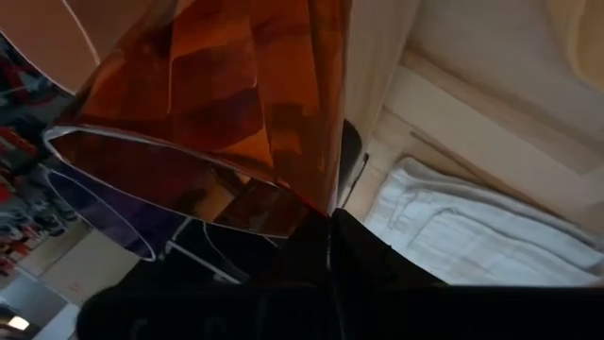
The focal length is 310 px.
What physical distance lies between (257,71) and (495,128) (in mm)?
230

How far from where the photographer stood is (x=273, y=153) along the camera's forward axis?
0.095 meters

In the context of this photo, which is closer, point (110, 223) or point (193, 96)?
point (193, 96)

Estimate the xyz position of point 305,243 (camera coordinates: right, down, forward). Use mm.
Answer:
(0, 18, 76)

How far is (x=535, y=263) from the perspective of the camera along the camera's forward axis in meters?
0.302

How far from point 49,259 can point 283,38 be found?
6.185 m

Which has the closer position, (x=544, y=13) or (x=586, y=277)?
(x=544, y=13)

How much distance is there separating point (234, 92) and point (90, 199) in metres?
0.186

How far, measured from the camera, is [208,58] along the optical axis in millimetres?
98

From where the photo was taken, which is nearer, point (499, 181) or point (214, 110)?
point (214, 110)

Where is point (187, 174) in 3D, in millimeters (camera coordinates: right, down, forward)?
(-49, 1, 128)

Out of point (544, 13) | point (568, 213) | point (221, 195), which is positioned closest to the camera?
point (221, 195)

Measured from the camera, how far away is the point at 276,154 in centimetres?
9.5

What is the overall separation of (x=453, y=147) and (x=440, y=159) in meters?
0.018

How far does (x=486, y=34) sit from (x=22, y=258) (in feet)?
13.346

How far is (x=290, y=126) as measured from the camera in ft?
0.326

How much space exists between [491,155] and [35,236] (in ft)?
12.837

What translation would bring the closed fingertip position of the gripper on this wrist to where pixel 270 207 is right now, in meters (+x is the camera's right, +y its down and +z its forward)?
(-0.024, -0.005, 0.018)

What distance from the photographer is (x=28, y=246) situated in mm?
2991

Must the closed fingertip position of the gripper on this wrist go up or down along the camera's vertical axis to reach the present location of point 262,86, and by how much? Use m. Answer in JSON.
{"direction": "up", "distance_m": 0.047}

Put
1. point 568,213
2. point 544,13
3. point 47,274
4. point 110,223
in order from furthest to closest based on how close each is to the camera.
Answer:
point 47,274 → point 568,213 → point 110,223 → point 544,13

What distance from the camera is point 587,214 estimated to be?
10.45 inches

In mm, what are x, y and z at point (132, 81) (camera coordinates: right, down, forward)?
(-52, -28, 92)

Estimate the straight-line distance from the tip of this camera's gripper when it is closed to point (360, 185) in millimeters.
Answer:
263

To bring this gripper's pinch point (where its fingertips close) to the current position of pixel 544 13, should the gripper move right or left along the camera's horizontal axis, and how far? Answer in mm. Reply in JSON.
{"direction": "right", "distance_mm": 140}

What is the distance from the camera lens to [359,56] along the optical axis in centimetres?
21.7

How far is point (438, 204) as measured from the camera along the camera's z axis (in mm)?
308
